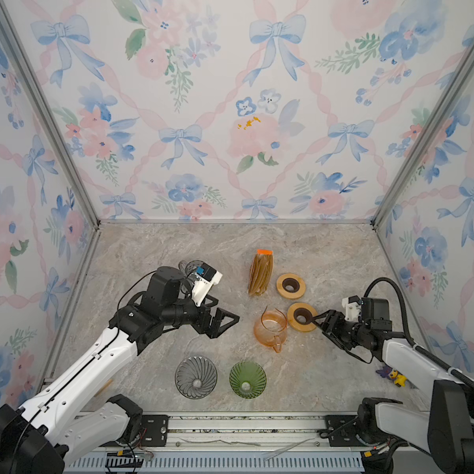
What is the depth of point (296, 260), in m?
1.13
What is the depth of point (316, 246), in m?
1.18
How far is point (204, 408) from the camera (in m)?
0.80
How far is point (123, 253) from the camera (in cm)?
113.2
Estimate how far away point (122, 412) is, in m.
0.64
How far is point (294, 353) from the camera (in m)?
0.89
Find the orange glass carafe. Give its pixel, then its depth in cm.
(268, 332), 95.2 cm
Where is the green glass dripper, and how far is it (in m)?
(247, 380), 0.827 m
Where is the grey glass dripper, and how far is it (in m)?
(196, 377), 0.823 m
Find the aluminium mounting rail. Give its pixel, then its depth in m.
(161, 433), 0.750 m
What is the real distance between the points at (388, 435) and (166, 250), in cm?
87.5
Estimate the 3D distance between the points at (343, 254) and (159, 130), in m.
0.82
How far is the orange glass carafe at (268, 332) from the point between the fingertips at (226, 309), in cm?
28.1
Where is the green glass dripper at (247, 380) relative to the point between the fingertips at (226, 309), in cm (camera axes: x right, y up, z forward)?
6.0, -21.6, 9.0
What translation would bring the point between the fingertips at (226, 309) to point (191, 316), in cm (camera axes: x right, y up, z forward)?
-8.0, 0.2, -8.7
